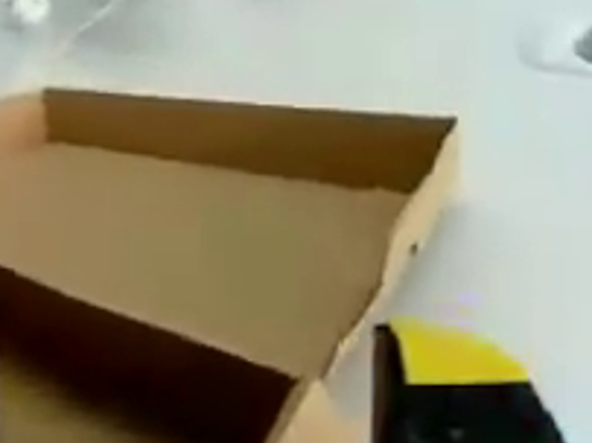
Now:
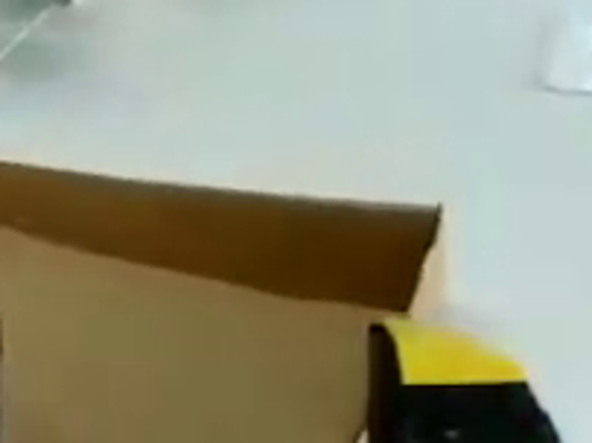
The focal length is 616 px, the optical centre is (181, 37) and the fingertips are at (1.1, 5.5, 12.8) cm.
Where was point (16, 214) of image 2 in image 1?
[110, 137]
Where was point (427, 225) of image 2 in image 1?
[441, 130]
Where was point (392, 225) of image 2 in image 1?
[413, 130]
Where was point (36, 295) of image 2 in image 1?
[123, 198]
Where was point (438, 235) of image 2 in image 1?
[450, 139]
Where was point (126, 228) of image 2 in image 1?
[200, 143]
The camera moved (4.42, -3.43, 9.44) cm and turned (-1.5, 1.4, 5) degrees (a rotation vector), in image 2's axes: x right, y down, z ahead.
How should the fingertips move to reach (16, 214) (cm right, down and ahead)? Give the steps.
In image 1: (110, 137)
Lens distortion: too large to triangulate
Depth ~ 30.5 cm
Right of the camera ~ -8.7 cm
Down from the camera ~ 9.3 cm
From the fingertips = (right, down, depth) - fingertips = (-8.7, 9.3, 30.5) - (1.1, 5.5, 12.8) = (-9.8, 3.8, 17.7) cm
Would the fingertips close on that exact spot? no
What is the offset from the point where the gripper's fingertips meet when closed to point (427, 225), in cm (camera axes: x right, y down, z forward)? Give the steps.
In image 1: (441, 130)
Lens distortion: too large to triangulate
Depth ~ 17.6 cm
Right of the camera ~ 7.7 cm
Down from the camera ~ 5.9 cm
From the fingertips = (right, down, depth) - fingertips = (7.7, 5.9, 17.6) - (1.1, 5.5, 12.8) = (6.6, 0.4, 4.8) cm
Would the fingertips close on that exact spot? no
